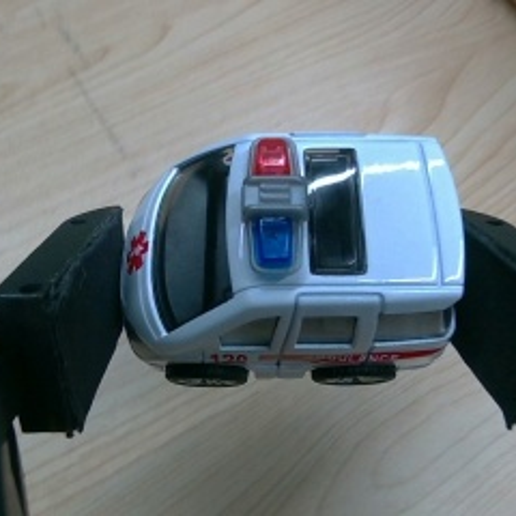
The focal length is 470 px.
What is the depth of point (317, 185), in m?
0.088
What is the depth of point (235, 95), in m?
0.221
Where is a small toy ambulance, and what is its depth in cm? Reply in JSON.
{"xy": [293, 263], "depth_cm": 8.1}
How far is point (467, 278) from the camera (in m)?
0.094
